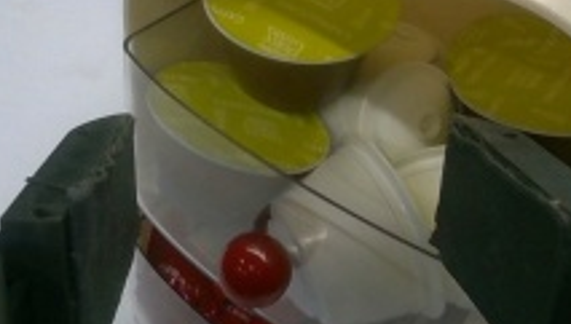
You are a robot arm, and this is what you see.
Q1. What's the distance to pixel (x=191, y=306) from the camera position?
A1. It's about 19.1 centimeters away.

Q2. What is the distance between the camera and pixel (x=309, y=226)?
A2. Approximately 14.3 centimeters.

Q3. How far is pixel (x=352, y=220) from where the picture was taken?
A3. About 13.8 centimeters from the camera.

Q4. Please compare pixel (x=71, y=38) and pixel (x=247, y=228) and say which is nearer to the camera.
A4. Pixel (x=247, y=228), it seems.

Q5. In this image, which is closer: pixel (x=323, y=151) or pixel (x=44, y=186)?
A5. Looks like pixel (x=44, y=186).

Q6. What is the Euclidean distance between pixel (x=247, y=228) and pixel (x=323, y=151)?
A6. ~2.9 centimeters

